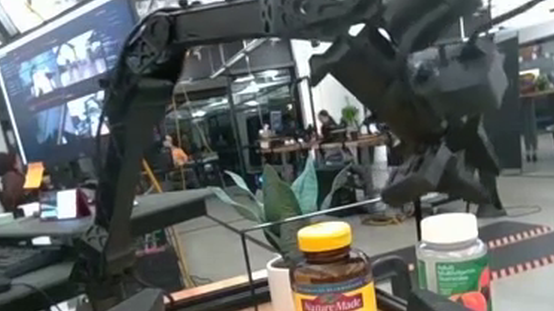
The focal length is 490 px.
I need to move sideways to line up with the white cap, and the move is seventeen centimetres right.
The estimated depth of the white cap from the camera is forty-five centimetres.
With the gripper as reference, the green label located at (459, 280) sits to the right.
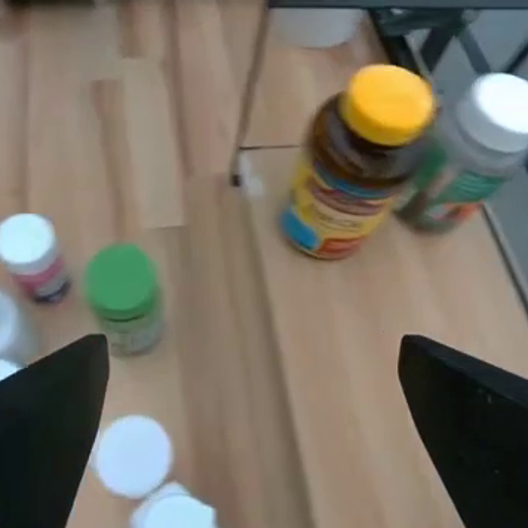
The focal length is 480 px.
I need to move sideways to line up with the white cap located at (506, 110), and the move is seventeen centimetres right.
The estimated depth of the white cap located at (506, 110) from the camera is twenty-nine centimetres.
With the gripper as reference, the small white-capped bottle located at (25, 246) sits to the left.
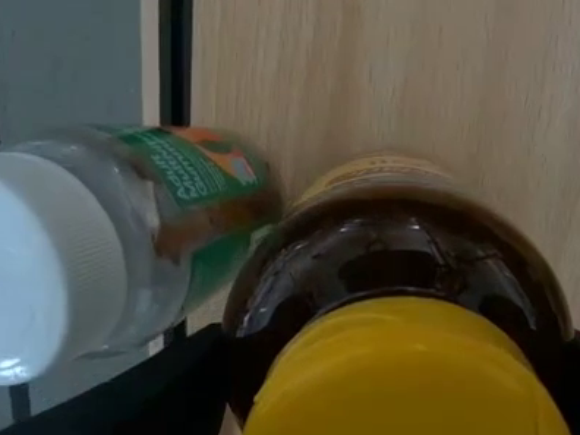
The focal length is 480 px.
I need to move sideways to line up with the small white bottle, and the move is seven centimetres left.
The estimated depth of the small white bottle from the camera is nine centimetres.
